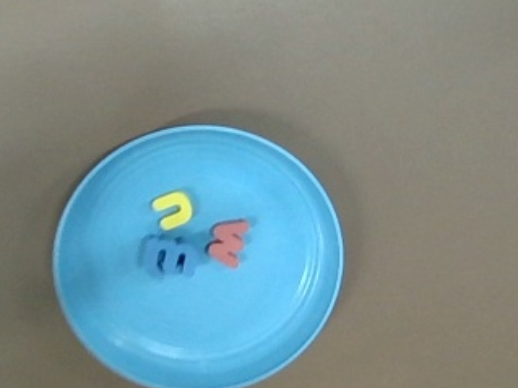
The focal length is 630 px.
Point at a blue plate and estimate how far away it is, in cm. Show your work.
Position in the image: (218, 328)
Edge pixels: (54, 259), (343, 259)
Apparent size = 343 - 54 = 289 px
Physical size ≈ 19.7 cm
Distance from the camera = focal length × physical size / apparent size = 630 × 19.7 / 289 = 42.9 cm
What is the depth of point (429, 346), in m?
0.489
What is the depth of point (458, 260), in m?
0.473
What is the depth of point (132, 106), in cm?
42.3
